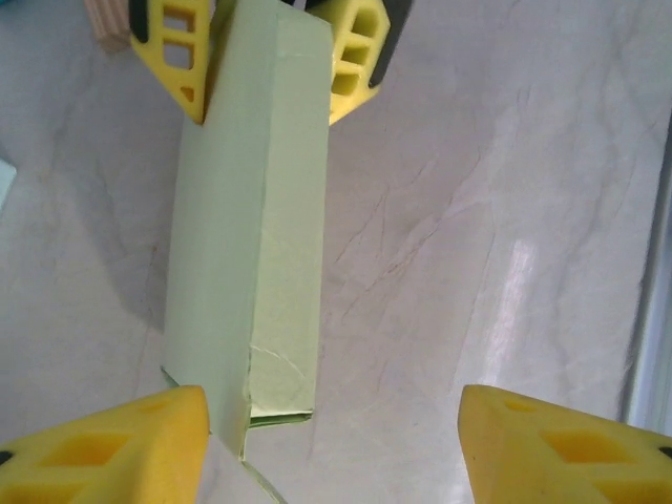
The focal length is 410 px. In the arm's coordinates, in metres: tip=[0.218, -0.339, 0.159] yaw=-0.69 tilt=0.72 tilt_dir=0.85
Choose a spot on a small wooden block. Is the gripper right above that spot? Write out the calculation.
Small wooden block: at (116, 37)
Going straight down, the gripper lands at: (325, 383)
Error right in the picture ≈ -0.131 m
Error up in the picture ≈ 0.210 m
Picture right, in the arm's axes = (cos(yaw), sin(yaw)) = (cos(-0.69), sin(-0.69)) = (0.771, -0.637)
Picture up, in the arm's axes = (-sin(yaw), cos(yaw)) = (0.637, 0.771)
Move = error right · picture right + error up · picture up = -0.131 · (0.771, -0.637) + 0.210 · (0.637, 0.771) = (0.033, 0.245) m
Goal = tip + move = (0.218, -0.339) + (0.033, 0.245) = (0.251, -0.094) m
Distance to move = √(0.033² + 0.245²) = 0.247 m
Lined up (within 0.02 m)? 0.247 ≥ 0.02, so no
